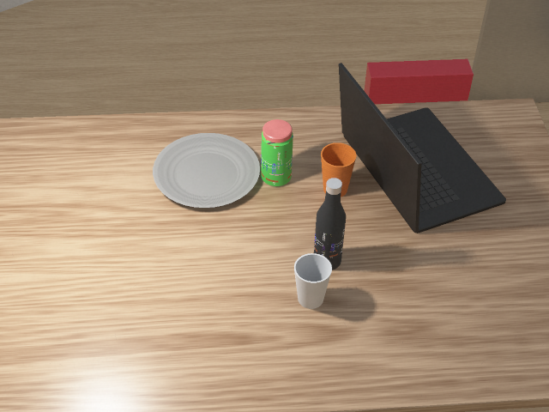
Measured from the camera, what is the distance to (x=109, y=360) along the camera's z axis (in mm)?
1718

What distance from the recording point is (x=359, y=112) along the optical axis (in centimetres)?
199.2

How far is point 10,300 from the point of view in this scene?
181.2 centimetres

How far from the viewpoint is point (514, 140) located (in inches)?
85.40

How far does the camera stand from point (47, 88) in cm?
373.1

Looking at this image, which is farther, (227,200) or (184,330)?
(227,200)

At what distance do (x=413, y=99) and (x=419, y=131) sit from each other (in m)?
1.14

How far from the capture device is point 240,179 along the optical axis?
2.05m

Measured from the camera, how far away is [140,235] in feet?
6.36

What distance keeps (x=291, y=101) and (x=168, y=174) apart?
5.616 feet

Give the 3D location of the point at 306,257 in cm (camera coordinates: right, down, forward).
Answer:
(6.4, 10.2, 178.1)

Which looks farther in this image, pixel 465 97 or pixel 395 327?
pixel 465 97

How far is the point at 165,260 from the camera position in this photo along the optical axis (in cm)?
189.2

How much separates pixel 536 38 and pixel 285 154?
187.8 centimetres

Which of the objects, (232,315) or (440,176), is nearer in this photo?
(232,315)

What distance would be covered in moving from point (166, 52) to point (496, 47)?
1408mm

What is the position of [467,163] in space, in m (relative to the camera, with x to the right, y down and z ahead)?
(0.452, -0.100, 2.093)

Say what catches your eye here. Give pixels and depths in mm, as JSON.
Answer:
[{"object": "jar", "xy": [276, 152], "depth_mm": 1963}, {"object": "plate", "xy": [206, 170], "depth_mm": 2075}]
